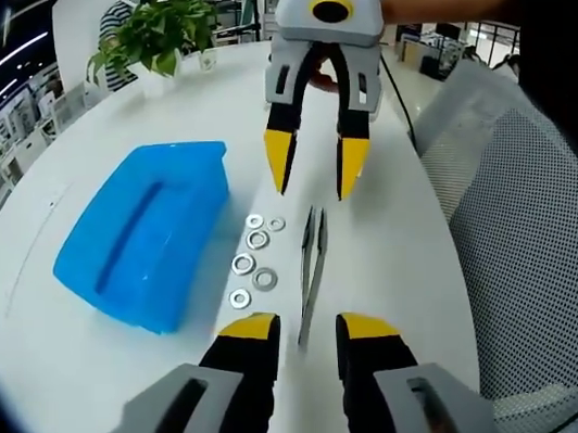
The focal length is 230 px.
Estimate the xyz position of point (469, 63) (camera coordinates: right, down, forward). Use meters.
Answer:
(0.246, -0.213, 0.187)

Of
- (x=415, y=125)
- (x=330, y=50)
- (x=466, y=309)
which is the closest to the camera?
(x=466, y=309)

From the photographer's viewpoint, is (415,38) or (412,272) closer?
(412,272)

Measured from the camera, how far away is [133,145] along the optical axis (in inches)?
12.87

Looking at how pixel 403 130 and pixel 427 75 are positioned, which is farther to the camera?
pixel 427 75

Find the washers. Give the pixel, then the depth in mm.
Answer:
(265, 279), 166 mm

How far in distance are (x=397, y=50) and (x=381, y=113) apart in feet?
18.79

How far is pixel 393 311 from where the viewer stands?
0.14 m

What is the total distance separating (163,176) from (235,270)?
0.15m

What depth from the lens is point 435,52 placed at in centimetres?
324.3

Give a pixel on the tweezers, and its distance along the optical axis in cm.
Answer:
(311,270), 16.9 cm

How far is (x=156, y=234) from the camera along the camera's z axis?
0.19m

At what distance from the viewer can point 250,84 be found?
1.610ft

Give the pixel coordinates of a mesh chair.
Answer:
(541, 232)

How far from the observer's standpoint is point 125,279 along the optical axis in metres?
0.16

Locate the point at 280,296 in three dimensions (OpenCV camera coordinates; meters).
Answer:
(-0.006, 0.057, 0.157)

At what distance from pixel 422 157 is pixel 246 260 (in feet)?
0.98

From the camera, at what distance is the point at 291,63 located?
0.489 ft

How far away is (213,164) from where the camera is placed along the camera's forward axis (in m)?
0.18

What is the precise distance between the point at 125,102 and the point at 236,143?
63.4cm
